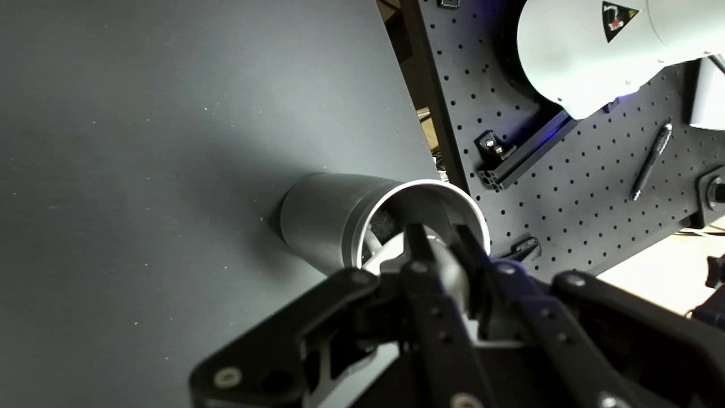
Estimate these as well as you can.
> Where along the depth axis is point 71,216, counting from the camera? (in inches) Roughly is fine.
Maybe 15 inches.
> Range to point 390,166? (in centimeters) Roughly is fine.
Its depth is about 47 centimeters.
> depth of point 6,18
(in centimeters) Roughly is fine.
I'd estimate 35 centimeters.
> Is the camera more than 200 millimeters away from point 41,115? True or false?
True
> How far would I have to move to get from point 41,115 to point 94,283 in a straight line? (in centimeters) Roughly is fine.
approx 15 centimeters
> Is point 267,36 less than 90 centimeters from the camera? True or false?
True
